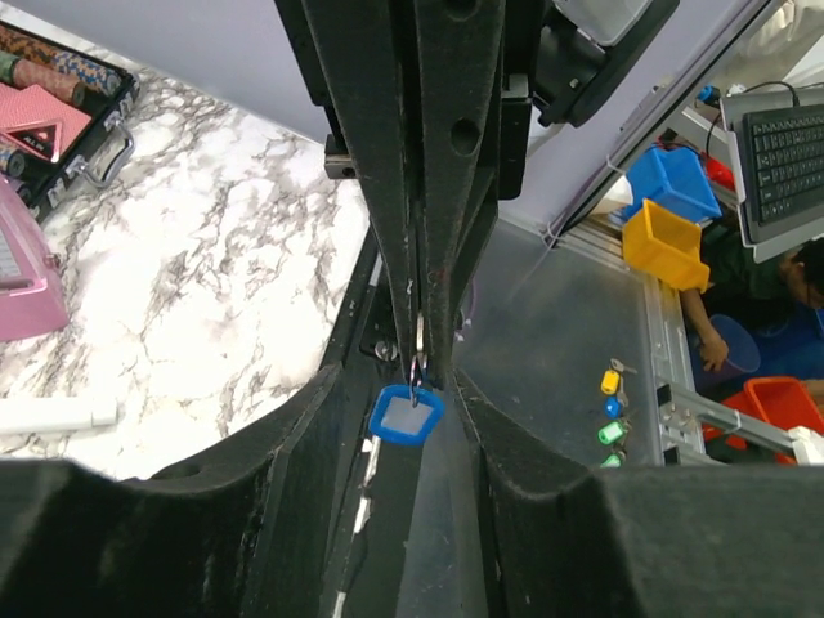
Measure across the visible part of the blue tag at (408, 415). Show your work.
Physical size ~ 2.1 cm
Endpoints: (374, 404), (434, 424)
Size in pixels = sqrt((434 - 374)**2 + (424 - 404)**2) = 63 px
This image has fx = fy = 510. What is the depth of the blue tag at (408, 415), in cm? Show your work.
Depth = focal length * physical size / size in pixels = 510 * 2.1 / 63 = 17.0 cm
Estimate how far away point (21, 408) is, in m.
0.452
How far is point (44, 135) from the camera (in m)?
0.613
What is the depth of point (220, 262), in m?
0.646
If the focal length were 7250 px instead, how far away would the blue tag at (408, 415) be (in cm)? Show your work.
Depth = focal length * physical size / size in pixels = 7250 * 2.1 / 63 = 241.7 cm
